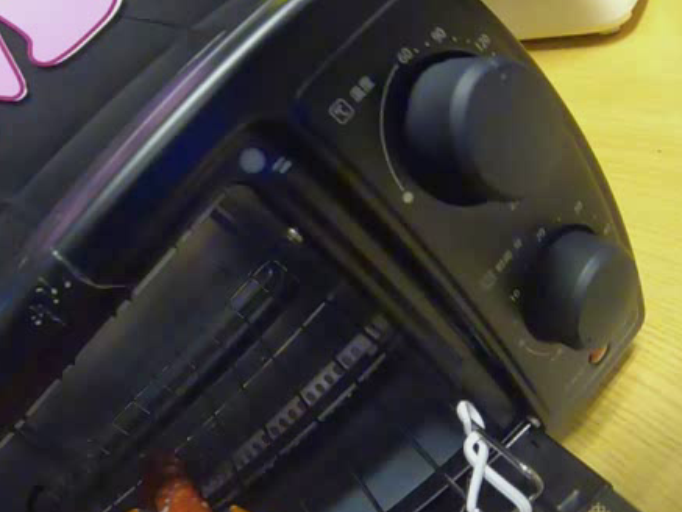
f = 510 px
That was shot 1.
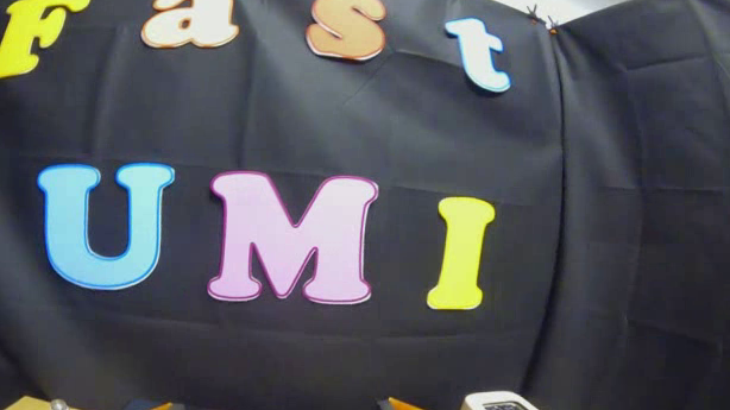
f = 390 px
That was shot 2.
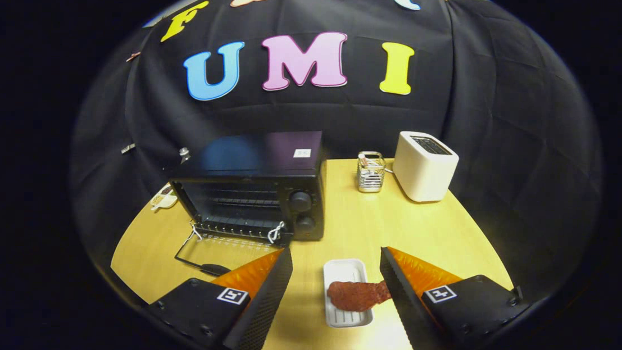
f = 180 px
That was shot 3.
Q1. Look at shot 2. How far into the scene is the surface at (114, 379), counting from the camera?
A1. The z-distance from the camera to the surface at (114, 379) is 65.3 cm.

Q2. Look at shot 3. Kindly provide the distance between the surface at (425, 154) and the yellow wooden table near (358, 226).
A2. As the crow flies, the surface at (425, 154) to the yellow wooden table near (358, 226) is 25.8 cm.

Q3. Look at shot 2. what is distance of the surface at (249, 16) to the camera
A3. The depth of the surface at (249, 16) is 83.3 cm.

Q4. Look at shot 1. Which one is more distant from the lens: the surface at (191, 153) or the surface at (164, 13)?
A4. When the surface at (191, 153) and the surface at (164, 13) are compared by camera distance, the farther is the surface at (164, 13).

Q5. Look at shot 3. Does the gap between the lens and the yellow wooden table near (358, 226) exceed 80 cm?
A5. No.

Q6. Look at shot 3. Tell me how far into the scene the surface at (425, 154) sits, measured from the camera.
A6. The scene depth at the surface at (425, 154) is 37.7 cm.

